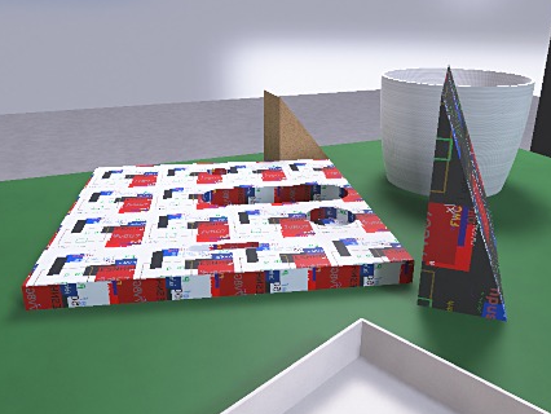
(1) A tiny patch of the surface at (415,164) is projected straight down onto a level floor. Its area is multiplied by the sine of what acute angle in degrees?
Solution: 10
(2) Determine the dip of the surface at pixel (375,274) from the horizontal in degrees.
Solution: 90
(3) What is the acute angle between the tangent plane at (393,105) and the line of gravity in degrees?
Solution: 3
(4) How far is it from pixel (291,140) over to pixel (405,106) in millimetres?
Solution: 111
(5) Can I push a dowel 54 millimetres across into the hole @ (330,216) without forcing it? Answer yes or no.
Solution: no
